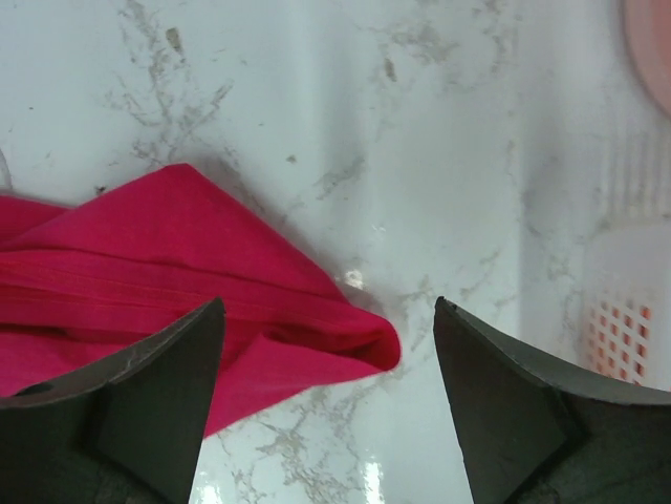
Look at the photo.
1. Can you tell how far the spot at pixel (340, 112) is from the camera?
25.2 cm.
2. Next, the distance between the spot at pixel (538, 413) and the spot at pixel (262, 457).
26.0 cm.
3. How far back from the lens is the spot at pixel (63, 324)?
23.1 cm.
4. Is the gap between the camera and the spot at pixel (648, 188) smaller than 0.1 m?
No.
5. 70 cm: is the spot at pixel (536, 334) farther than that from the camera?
No.
